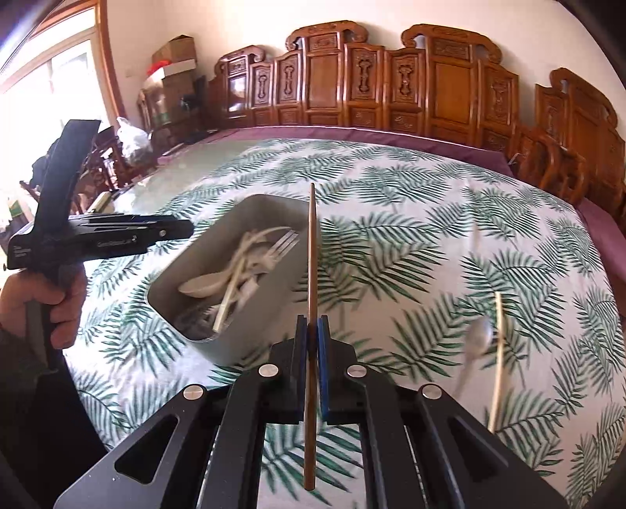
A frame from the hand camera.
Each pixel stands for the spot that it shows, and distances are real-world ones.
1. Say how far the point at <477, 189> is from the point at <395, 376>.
Just about 416 millimeters.
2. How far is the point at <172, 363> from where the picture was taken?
Estimated at 212 millimeters.
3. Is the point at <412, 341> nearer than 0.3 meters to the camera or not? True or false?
True.
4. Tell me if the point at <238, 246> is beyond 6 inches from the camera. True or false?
True.
